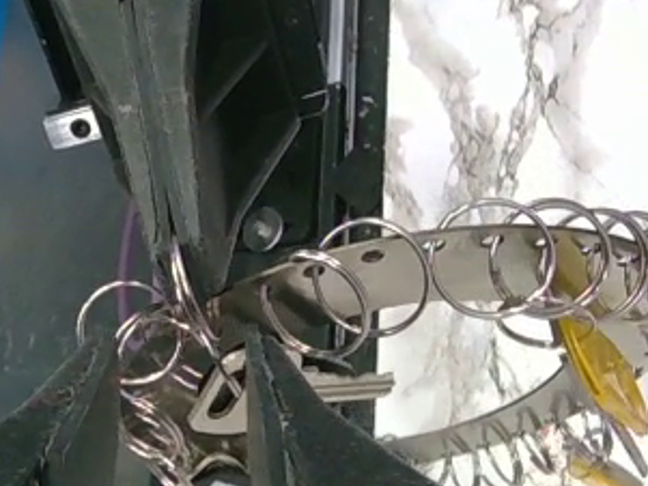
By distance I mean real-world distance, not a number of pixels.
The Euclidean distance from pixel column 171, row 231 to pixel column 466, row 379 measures 12.7 inches.
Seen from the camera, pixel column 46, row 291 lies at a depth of 25.2 inches.
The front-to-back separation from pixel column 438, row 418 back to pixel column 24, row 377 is 6.6 inches.
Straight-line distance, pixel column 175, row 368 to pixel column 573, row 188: 13.2 inches.
